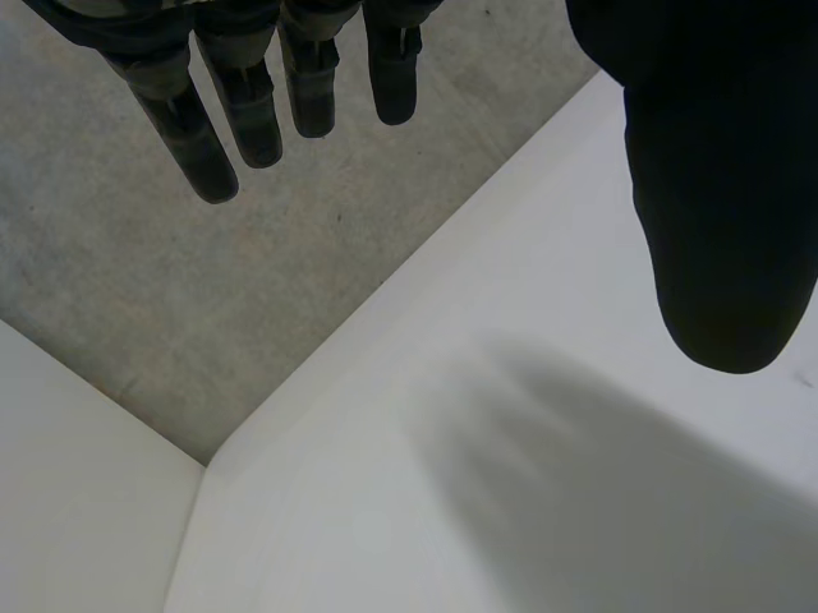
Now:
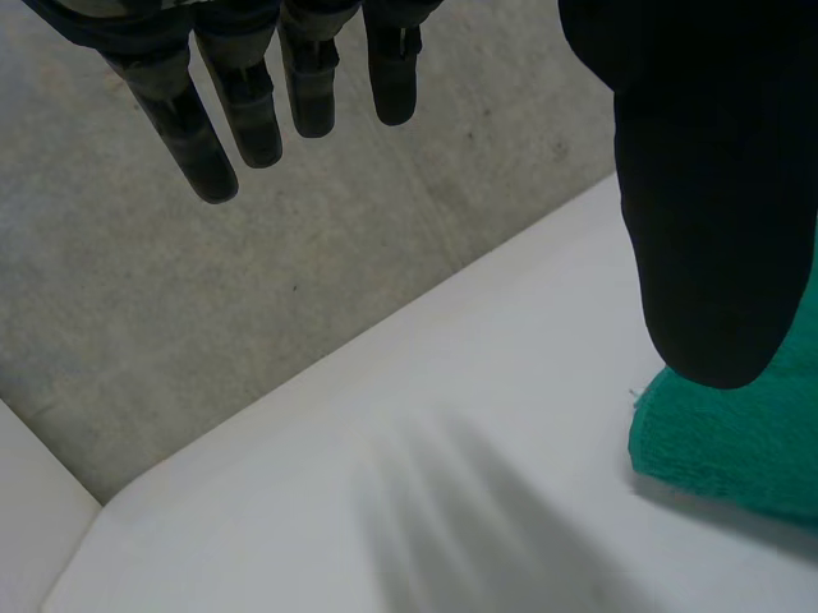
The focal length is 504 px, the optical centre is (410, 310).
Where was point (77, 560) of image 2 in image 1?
[197, 513]
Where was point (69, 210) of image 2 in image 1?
[100, 182]
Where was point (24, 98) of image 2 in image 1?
[27, 74]
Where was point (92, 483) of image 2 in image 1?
[191, 448]
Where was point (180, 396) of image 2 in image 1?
[252, 349]
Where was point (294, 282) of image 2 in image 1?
[337, 212]
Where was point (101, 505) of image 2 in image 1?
[204, 466]
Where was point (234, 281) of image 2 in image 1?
[277, 222]
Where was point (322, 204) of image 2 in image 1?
[348, 123]
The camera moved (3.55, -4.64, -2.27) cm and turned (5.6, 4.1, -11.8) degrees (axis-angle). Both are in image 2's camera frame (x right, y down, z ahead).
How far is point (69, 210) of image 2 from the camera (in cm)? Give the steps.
Match in image 1: (100, 182)
Lens distortion: small
Corrected for the turn = (100, 182) rotated by (-5.6, -4.1, 11.8) degrees = (86, 163)
Shift in y = 163 - 210 = -47 px
Pixels from centre = 163 - 310 = -147 px
Depth = (focal length * move down - pixels from centre * move ahead) / shift = (504 * (-4.64) - (-147) * (-2.27)) / (-47) = (-2338.56 - 333.69) / (-47) = -2672.25 / (-47) = 56.9 cm
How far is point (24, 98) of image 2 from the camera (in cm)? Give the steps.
Match in image 1: (27, 74)
Lens distortion: small
Corrected for the turn = (27, 74) rotated by (-5.6, -4.1, 11.8) degrees = (41, 44)
Shift in y = 44 - 98 = -54 px
Pixels from centre = 44 - 310 = -266 px
Depth = (focal length * move down - pixels from centre * move ahead) / shift = (504 * (-4.64) - (-266) * (-2.27)) / (-54) = (-2338.56 - 603.82) / (-54) = -2942.38 / (-54) = 54.5 cm
